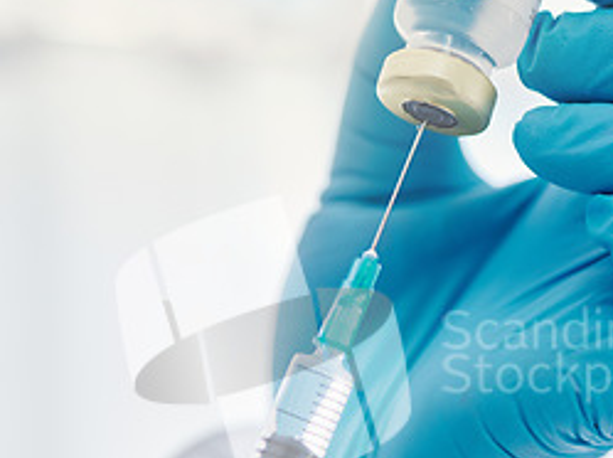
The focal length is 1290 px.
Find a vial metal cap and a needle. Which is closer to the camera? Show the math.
Vial metal cap: at (436, 92), depth ≈ 21.3 cm
Needle: at (397, 188), depth ≈ 24.3 cm
Compare the depths: 21.3 < 24.3
Answer: vial metal cap
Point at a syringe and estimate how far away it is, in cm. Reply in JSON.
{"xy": [299, 432], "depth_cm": 19.3}
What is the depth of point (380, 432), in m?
0.263
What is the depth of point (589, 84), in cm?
23.1
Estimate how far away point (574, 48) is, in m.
0.227
